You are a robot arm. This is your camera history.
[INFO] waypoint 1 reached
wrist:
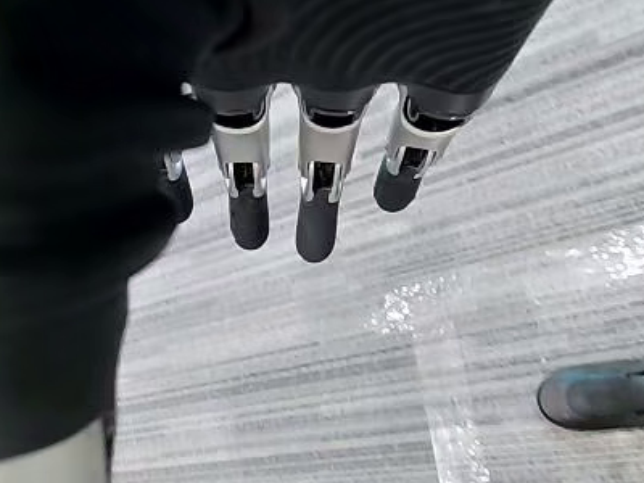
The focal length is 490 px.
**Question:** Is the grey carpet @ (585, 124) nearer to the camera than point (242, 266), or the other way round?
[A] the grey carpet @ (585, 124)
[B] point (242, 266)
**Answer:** [A] the grey carpet @ (585, 124)

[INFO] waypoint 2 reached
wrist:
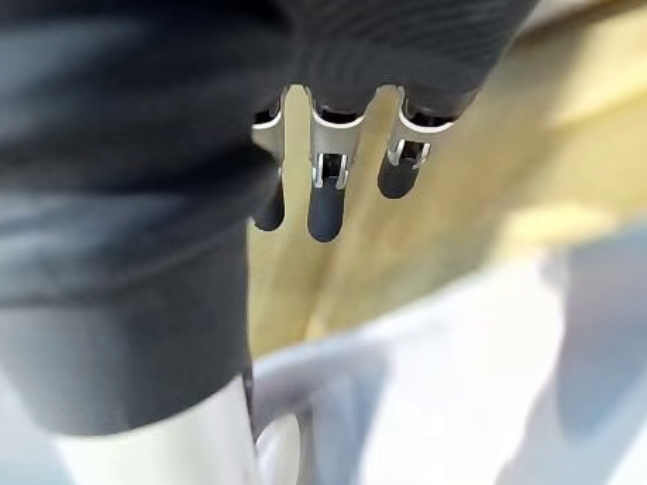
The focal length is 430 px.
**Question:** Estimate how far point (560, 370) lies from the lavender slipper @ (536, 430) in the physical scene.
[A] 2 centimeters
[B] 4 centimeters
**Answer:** [A] 2 centimeters

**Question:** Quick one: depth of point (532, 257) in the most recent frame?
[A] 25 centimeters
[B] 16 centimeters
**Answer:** [B] 16 centimeters

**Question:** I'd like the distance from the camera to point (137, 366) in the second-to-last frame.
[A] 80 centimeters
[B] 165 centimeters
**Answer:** [A] 80 centimeters

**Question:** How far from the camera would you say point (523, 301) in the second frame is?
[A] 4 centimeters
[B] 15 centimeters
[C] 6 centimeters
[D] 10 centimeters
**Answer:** [B] 15 centimeters

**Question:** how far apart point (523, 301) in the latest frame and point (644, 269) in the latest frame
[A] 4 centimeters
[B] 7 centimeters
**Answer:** [A] 4 centimeters

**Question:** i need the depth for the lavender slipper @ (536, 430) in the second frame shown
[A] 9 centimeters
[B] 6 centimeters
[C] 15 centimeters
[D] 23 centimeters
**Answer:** [C] 15 centimeters

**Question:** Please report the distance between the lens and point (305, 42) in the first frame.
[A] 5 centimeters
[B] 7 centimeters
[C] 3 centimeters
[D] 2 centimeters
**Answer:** [B] 7 centimeters

